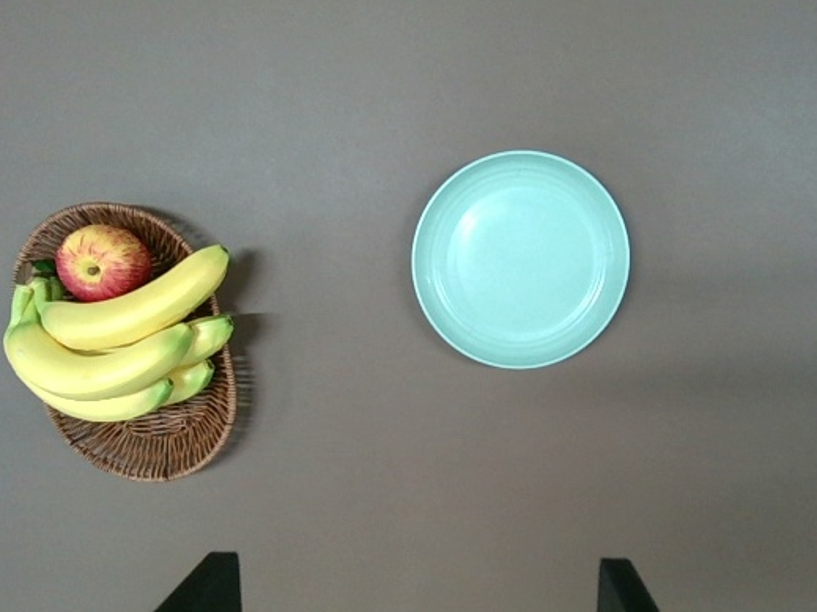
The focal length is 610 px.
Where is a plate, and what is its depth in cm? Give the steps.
Location: (521, 238)
Endpoints: (521, 151), (521, 368)
Size in the image = 368 − 151 = 217 px
True size ≈ 19.8 cm
Depth = focal length × true size ÷ size in the image = 610 × 19.8 ÷ 217 = 55.7 cm
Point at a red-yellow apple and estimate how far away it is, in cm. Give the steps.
Location: (101, 261)
Endpoints: (58, 275), (143, 247)
Size in the image = √((143 − 58)² + (275 − 247)²) = 89 px
True size ≈ 7.5 cm
Depth = focal length × true size ÷ size in the image = 610 × 7.5 ÷ 89 = 51.4 cm
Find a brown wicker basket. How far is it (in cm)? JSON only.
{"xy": [164, 446], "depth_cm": 63.4}
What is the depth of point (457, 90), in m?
0.550
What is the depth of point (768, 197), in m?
0.556
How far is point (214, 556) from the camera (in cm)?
14.4
